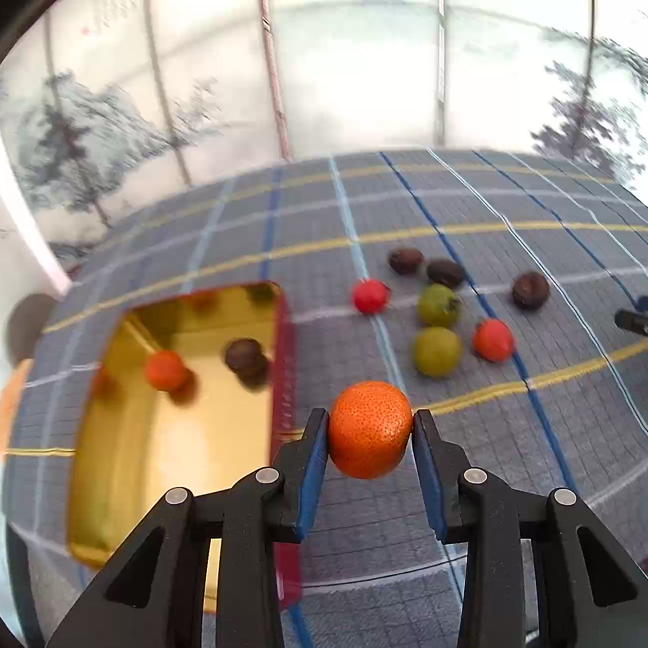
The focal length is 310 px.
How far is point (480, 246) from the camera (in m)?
0.334
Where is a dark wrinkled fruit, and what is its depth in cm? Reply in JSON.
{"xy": [446, 273], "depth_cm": 26.7}
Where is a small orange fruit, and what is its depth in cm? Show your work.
Location: (372, 414)
Endpoints: (328, 424), (409, 435)
Apparent span = sqrt((409 - 328)^2 + (435 - 424)^2) = 82 px
Actual span ≈ 2.9 cm
Depth = focal length * actual span / apparent span = 310 * 2.9 / 82 = 11.0 cm
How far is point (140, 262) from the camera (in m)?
0.368
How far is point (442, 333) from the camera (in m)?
0.218
